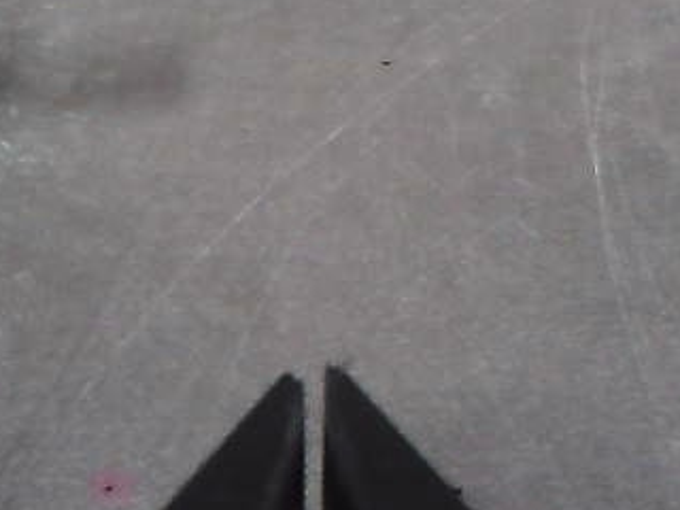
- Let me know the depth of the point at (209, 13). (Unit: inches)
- 19.0 inches
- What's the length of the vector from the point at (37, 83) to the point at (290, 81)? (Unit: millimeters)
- 112 millimeters
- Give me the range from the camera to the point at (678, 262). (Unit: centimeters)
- 34.2 centimeters
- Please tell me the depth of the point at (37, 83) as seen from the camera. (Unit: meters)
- 0.415 meters
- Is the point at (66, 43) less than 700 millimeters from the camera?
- yes
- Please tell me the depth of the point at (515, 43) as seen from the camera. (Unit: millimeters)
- 474 millimeters
